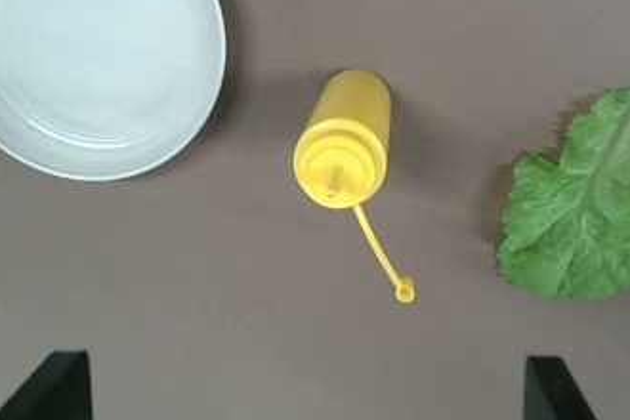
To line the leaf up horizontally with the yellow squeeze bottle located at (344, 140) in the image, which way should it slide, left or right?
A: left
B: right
A: left
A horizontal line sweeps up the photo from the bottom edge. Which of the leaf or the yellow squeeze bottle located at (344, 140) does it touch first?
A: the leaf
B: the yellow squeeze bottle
A: the leaf
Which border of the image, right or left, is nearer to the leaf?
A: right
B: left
A: right
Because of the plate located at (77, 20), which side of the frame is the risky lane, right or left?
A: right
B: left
B: left
